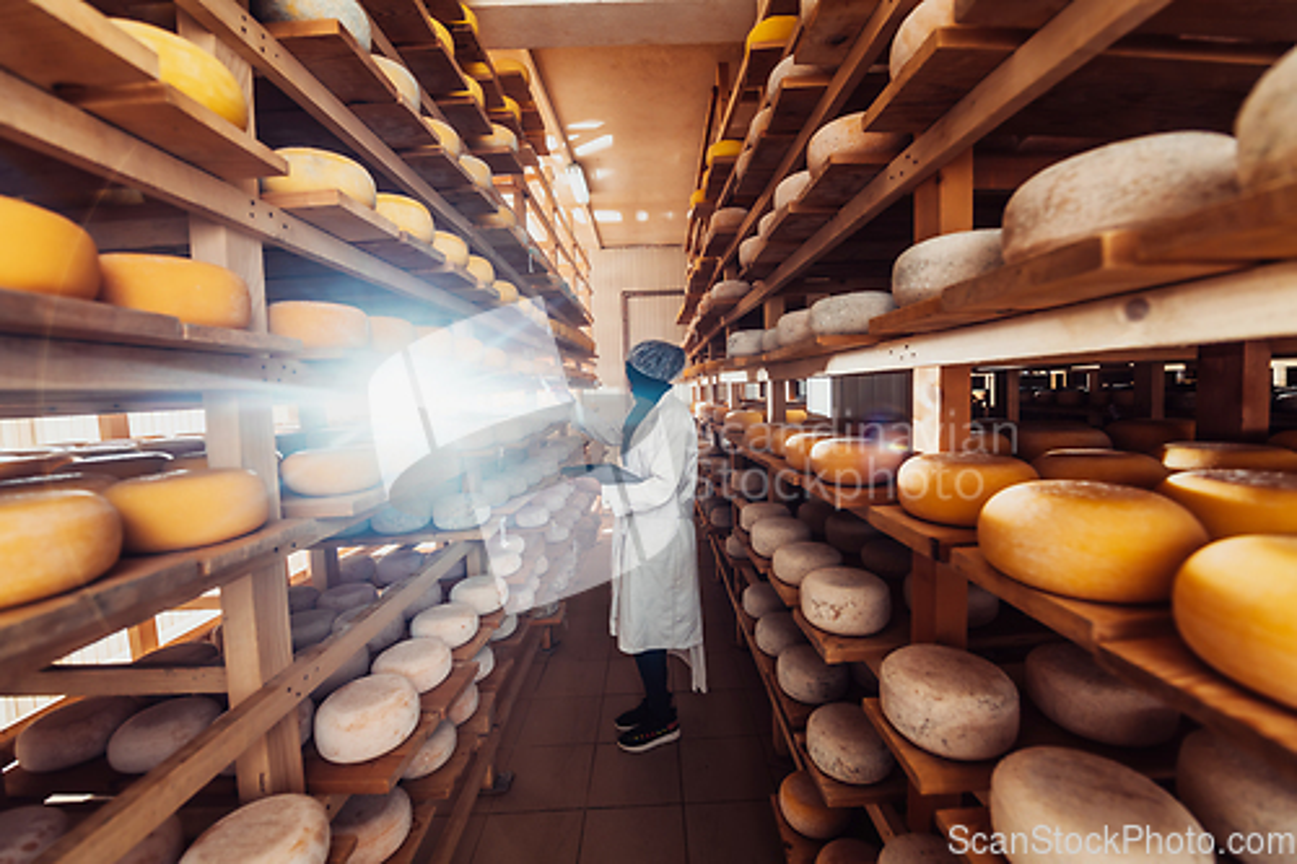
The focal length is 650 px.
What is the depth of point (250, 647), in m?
1.212
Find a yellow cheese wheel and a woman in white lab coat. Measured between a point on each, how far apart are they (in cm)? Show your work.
Yellow cheese wheel: at (1088, 538), depth ≈ 84.5 cm
Woman in white lab coat: at (654, 538), depth ≈ 250.8 cm
Difference across the image ≈ 61.2 cm
Depth difference = 250.8 − 84.5 = 166.3 cm
Total distance = √(difference across the image² + depth difference²) = √(61.2² + 166.3²) = 177.2 cm
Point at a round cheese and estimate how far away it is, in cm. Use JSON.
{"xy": [1119, 190], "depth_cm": 76.6}
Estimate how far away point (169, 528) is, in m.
0.979
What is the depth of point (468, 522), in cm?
200.2
